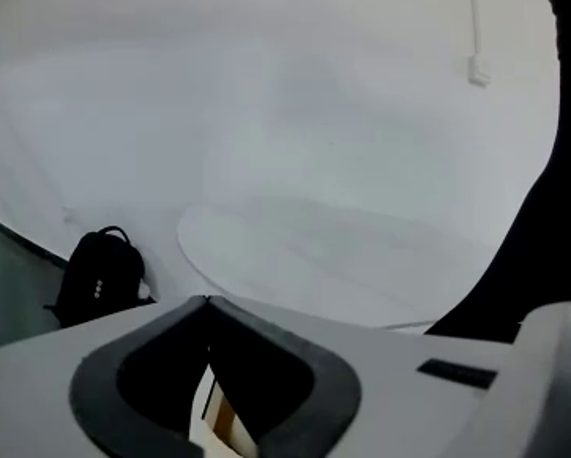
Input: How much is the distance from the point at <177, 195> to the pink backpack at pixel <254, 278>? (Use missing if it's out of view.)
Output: missing
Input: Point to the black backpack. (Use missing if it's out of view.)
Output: <100, 270>
